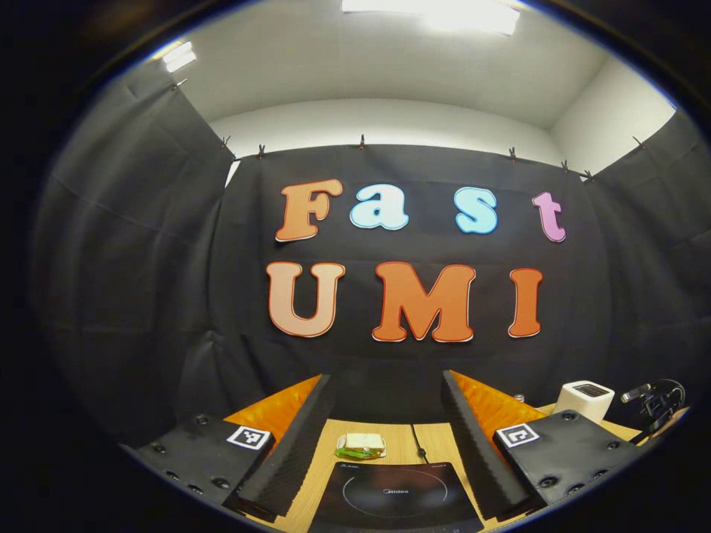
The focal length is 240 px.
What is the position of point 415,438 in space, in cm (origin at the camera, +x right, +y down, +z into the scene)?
(16.6, 60.3, 51.7)

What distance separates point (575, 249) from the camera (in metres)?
0.639

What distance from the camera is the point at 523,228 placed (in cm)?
69.9

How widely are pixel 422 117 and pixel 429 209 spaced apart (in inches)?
60.91

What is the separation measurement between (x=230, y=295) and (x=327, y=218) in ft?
1.594

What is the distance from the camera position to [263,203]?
34.92 inches

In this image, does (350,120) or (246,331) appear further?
(350,120)

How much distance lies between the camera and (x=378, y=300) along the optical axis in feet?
2.367

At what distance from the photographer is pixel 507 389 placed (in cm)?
58.9

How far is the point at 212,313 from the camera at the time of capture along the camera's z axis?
29.41 inches

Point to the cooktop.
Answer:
(395,496)

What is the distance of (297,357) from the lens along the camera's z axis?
731 millimetres

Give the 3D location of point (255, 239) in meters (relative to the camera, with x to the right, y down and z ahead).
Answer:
(-0.392, -0.118, 0.850)

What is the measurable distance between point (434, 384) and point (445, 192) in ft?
2.524

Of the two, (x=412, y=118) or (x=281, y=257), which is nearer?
(x=281, y=257)

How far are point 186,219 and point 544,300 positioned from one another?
1341 mm

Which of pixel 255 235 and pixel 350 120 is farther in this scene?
pixel 350 120

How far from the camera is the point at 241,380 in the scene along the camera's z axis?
0.714 metres
